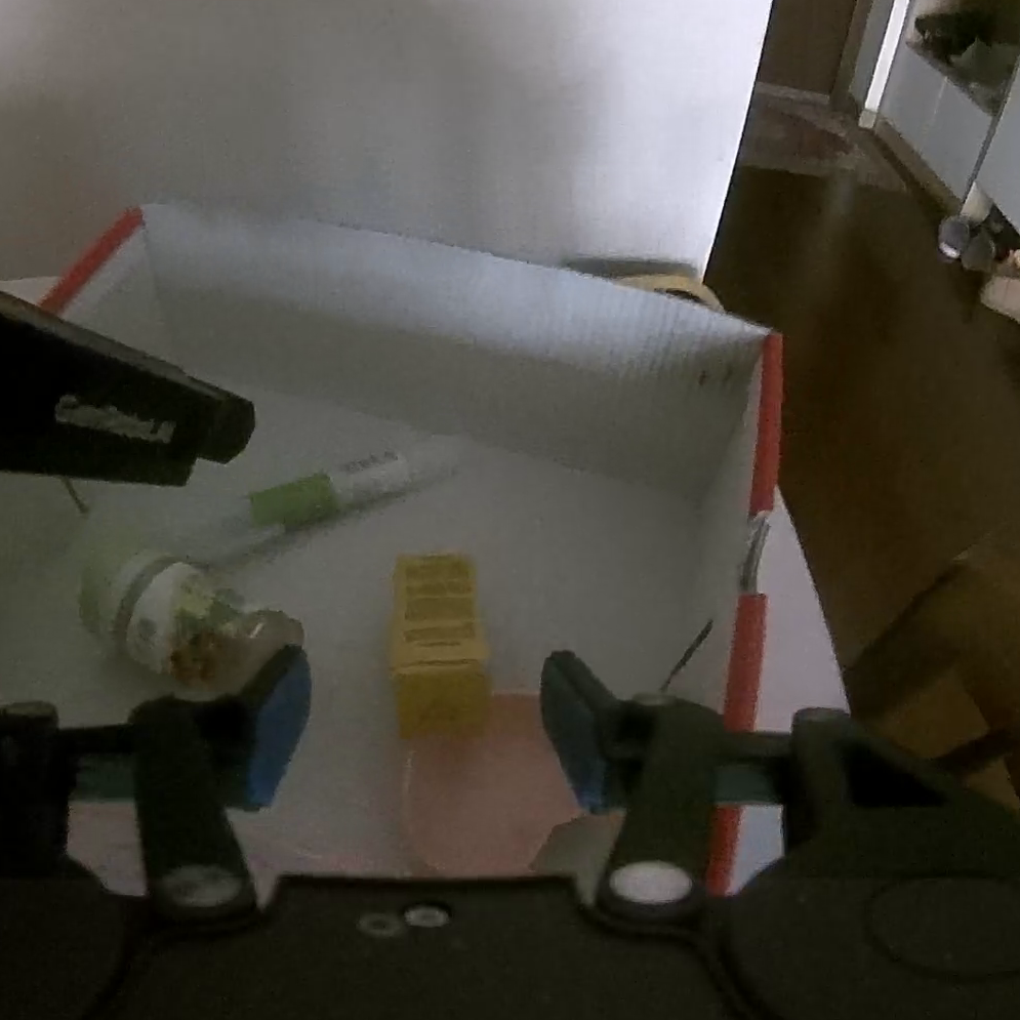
The yellow carton measures 1.2in across.
The depth of the yellow carton is 9.3in.
Measured point to point, the yellow carton seen at x=441, y=640 and the small jar seen at x=169, y=619 are 3.7in apart.
